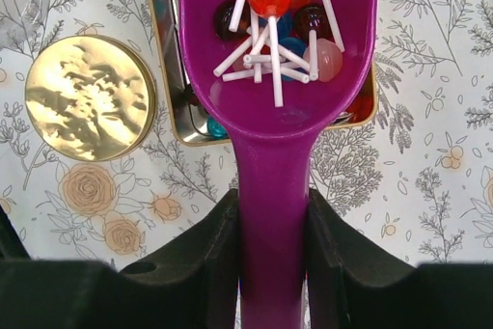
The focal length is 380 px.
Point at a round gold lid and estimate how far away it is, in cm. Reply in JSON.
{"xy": [90, 91], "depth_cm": 24.6}
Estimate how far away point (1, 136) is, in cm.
26.1
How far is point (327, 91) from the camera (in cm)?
11.9
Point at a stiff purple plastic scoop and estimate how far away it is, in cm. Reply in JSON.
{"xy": [272, 137], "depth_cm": 10.7}
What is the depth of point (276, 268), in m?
0.121
